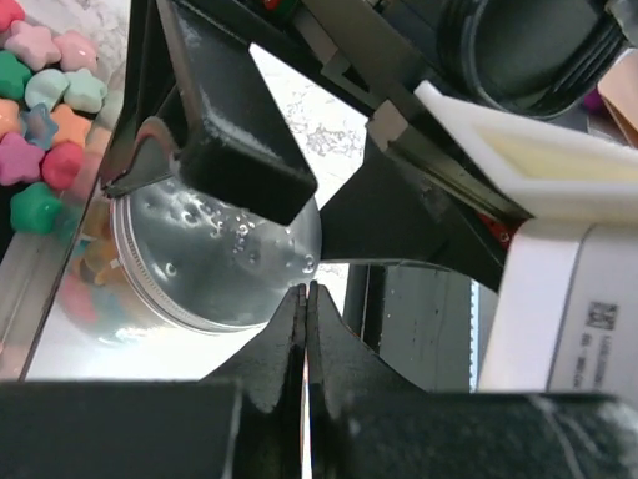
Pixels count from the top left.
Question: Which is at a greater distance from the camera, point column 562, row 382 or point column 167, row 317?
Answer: Comparing how far point column 562, row 382 and point column 167, row 317 are from the camera, the farther is point column 167, row 317.

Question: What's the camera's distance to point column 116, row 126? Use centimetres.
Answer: Point column 116, row 126 lies at roughly 15.9 cm from the camera.

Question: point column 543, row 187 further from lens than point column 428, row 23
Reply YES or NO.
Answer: NO.

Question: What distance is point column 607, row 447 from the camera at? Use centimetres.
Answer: The camera is separated from point column 607, row 447 by 3.2 cm.

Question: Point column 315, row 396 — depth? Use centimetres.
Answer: In camera coordinates, point column 315, row 396 has a depth of 7.2 cm.

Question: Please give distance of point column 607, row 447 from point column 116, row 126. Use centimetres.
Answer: distance from point column 607, row 447 to point column 116, row 126 is roughly 16.1 cm

